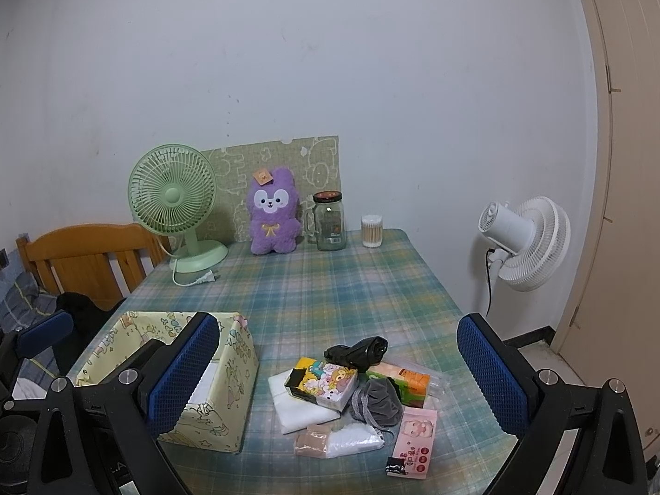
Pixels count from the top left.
Leaving out the nearer of the pink tissue pack and the white floor fan located at (530, 235) to the camera, is the pink tissue pack the one left?
=> No.
If the camera faces along -z, as in OpenGL, which would have the smaller z coordinate, the pink tissue pack or the purple plush?
=> The purple plush.
Moving the white floor fan located at (530, 235) which way, left or right, would make it more off-centre in the picture?
=> Right.
If one person said the white floor fan located at (530, 235) is left of the pink tissue pack and another said the pink tissue pack is left of the white floor fan located at (530, 235), which claim would be right, the second claim or the first claim?
=> The second claim.
If the image's left-right axis were reversed, which side of the green fan located at (171, 183) would the pink tissue pack be on: right or left?
=> Left.
Reading the picture as a north-up map, is the green fan located at (171, 183) further south than the pink tissue pack?
=> No.
